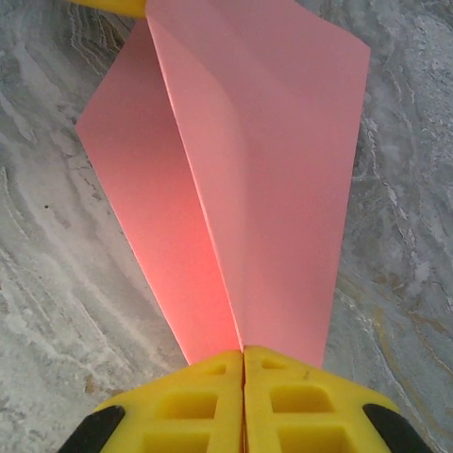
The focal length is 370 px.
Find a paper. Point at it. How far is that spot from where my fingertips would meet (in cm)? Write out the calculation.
Where the fingertips would meet: pixel (244, 366), depth ~ 9.3 cm
Paper: pixel (231, 209), depth ~ 12.5 cm
Ahead = object depth - fingertip depth = 12.5 - 9.3 = 3.2 cm
Right of the fingertips ~ -0.4 cm
Down from the fingertips ~ -4.1 cm
Distance = sqrt(ahead**2 + right**2 + down**2) = sqrt(3.2**2 + (-0.4)**2 + (-4.1)**2) = 5.2 cm
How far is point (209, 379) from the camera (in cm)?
7.4
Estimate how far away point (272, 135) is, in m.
0.142
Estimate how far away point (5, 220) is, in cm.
10.5
